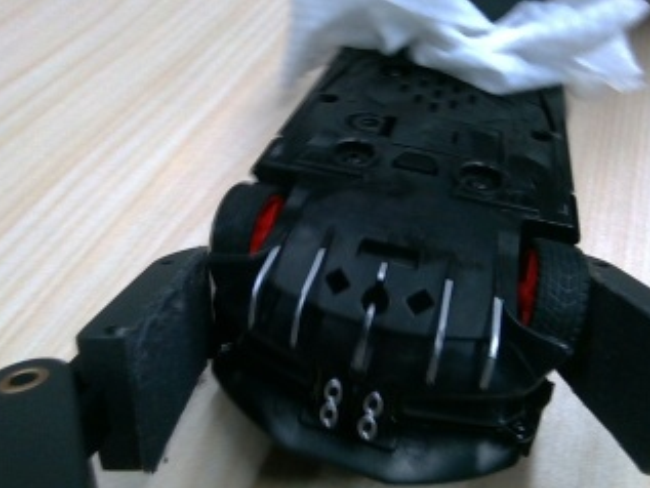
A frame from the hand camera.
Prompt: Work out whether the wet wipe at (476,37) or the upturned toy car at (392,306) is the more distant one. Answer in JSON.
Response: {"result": "wet wipe"}

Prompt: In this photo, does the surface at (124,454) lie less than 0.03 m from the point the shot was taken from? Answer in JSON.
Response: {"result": false}

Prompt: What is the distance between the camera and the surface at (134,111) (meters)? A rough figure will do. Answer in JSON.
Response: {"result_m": 0.16}

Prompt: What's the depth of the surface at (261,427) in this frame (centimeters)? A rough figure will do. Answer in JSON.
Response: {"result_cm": 8}

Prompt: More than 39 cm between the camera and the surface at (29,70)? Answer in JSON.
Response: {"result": false}

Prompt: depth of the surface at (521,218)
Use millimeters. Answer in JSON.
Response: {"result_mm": 77}

